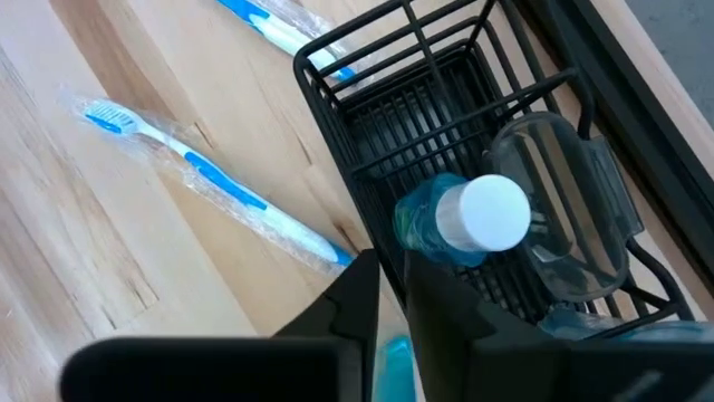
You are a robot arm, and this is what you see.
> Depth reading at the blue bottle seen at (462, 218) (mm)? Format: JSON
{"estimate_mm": 105}
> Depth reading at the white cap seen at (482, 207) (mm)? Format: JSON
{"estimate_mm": 104}
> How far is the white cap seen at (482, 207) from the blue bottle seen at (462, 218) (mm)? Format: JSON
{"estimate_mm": 7}
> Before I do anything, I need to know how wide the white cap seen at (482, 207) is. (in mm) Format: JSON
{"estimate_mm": 28}
